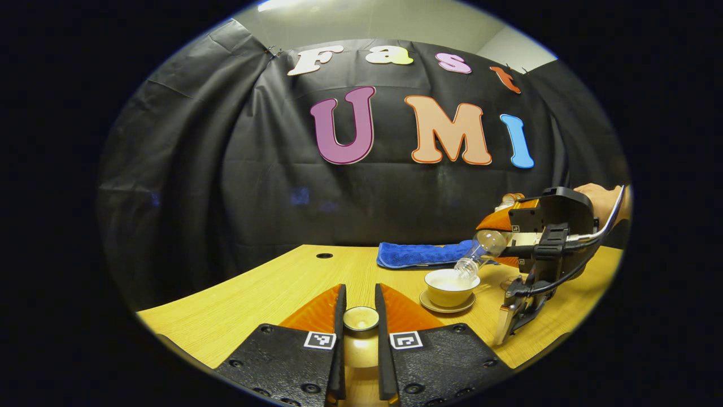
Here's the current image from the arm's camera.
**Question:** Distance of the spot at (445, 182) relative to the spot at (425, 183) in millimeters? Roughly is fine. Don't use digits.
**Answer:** seventy-nine millimetres

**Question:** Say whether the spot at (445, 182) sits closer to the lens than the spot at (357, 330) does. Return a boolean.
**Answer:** false

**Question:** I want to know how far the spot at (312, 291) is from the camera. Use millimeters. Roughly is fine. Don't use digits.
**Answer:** three hundred millimetres

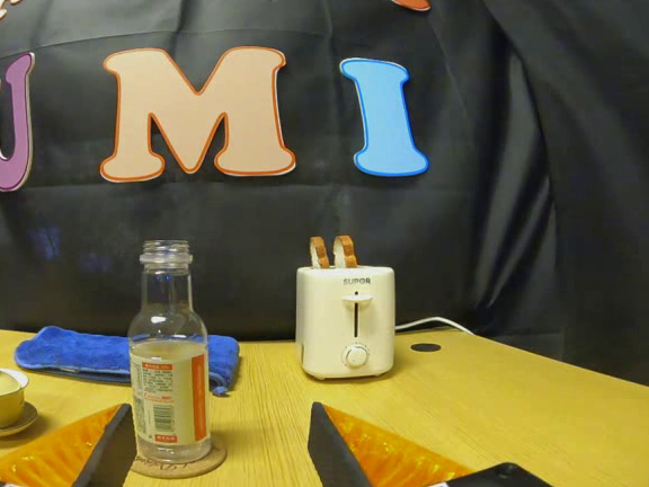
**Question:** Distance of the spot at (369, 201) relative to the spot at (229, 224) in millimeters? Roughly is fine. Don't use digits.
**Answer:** two hundred ninety-two millimetres

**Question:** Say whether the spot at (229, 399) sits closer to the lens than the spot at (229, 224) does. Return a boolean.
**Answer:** true

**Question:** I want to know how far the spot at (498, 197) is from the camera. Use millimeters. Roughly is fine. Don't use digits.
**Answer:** seven hundred seventy-nine millimetres

